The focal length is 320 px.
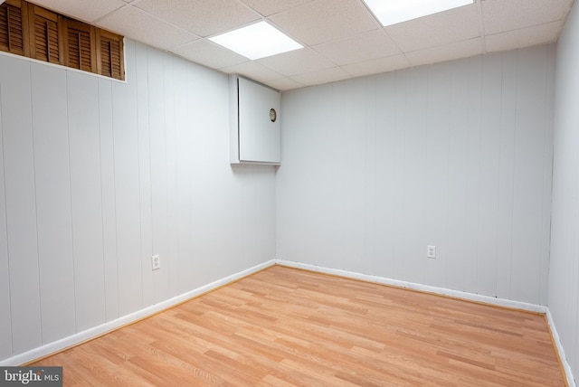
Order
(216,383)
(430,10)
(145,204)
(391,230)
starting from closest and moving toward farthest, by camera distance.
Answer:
1. (216,383)
2. (430,10)
3. (145,204)
4. (391,230)

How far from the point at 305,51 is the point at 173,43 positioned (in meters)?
1.14

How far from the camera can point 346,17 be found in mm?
2273

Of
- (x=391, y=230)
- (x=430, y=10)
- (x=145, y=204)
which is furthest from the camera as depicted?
(x=391, y=230)

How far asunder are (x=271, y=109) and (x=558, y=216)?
309cm

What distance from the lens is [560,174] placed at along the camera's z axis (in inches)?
92.0

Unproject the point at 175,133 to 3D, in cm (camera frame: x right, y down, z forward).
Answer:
(-109, -57, 304)

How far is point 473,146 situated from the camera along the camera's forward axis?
3.04 meters

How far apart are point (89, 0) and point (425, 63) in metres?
2.90

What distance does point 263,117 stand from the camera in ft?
13.0

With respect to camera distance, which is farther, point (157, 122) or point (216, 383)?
point (157, 122)

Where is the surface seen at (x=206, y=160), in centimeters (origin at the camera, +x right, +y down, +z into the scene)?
(-87, -35, 337)

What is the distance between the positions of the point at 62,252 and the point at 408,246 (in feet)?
10.2

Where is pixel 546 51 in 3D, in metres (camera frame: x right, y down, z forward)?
(2.18, -1.21, 2.71)

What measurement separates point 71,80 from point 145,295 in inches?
71.1

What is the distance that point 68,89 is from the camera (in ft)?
7.41

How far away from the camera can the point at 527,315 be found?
9.09 ft

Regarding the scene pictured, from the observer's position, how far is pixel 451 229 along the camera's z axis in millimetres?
3191

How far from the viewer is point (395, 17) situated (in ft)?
7.56

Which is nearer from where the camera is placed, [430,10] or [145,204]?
[430,10]

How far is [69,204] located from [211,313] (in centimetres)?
144

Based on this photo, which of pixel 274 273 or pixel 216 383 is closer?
pixel 216 383

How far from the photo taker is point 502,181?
2.93m
